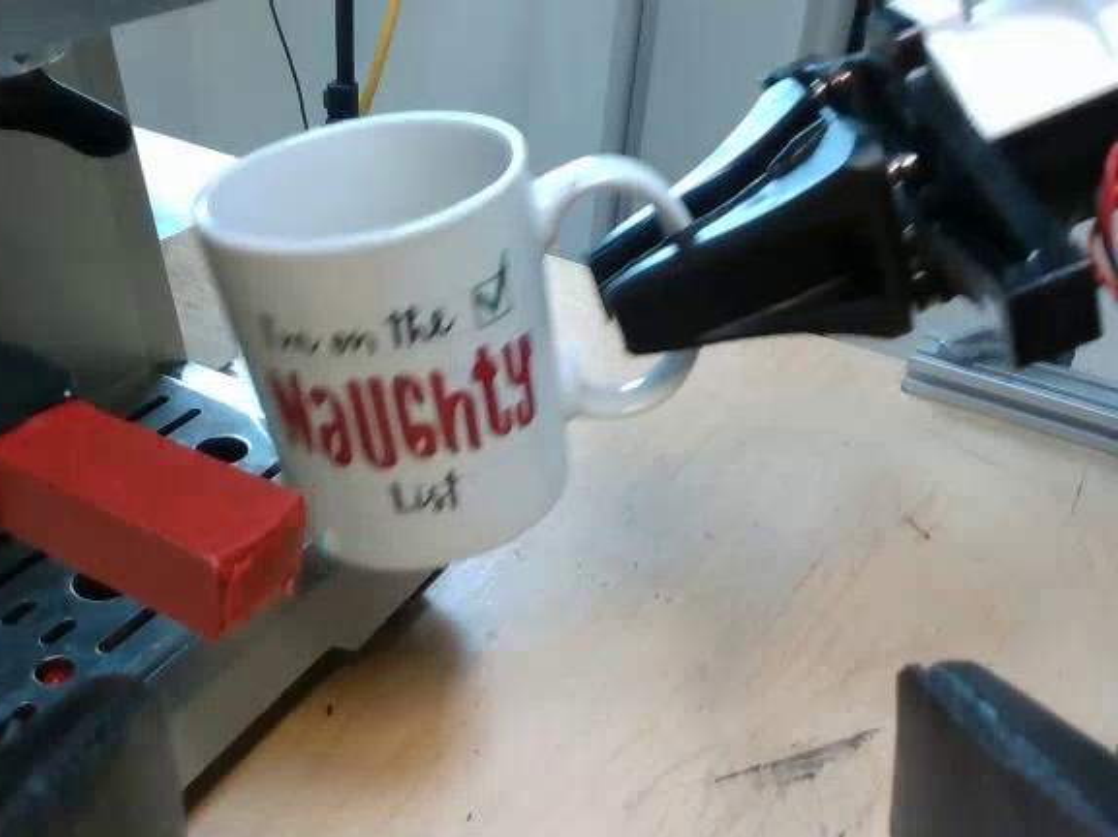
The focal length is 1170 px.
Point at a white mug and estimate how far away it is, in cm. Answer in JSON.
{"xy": [403, 349], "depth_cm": 26.8}
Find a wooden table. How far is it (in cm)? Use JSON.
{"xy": [750, 582], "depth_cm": 47.4}
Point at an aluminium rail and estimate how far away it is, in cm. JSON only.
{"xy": [1022, 388], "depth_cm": 58.1}
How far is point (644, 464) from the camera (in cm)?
54.0
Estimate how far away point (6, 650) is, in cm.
33.4
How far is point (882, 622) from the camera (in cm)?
45.9
